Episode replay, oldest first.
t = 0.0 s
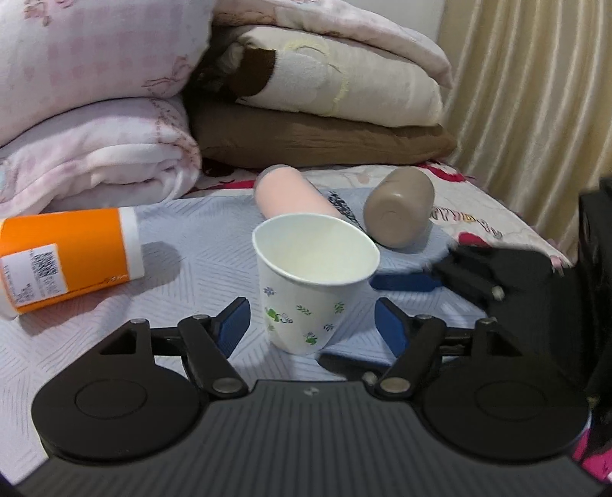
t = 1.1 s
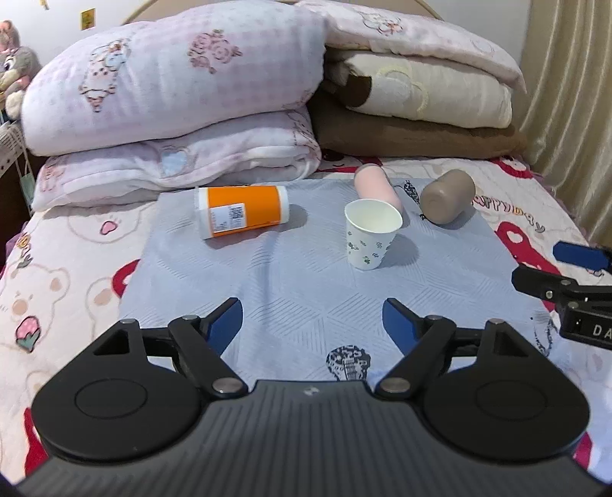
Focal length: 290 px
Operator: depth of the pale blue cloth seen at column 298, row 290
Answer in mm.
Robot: 370
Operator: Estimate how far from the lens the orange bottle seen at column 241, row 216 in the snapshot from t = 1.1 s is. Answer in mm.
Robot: 401
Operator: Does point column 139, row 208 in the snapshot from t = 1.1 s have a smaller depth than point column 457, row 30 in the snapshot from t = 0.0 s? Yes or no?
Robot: Yes
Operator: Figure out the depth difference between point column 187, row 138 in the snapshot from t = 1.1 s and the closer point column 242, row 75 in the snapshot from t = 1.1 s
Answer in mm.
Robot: 85
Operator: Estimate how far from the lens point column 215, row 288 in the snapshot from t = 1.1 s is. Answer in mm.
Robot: 366
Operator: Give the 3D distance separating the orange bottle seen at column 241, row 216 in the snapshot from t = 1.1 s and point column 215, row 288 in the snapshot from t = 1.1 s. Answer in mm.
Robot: 109
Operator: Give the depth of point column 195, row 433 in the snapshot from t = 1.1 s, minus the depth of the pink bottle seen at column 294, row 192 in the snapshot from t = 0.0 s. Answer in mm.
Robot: -228
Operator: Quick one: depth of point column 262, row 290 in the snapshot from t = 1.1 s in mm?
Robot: 360
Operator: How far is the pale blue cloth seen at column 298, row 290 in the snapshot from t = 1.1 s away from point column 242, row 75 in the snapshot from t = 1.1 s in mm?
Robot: 339
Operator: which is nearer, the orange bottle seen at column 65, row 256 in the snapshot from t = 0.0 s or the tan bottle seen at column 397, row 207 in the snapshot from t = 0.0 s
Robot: orange bottle
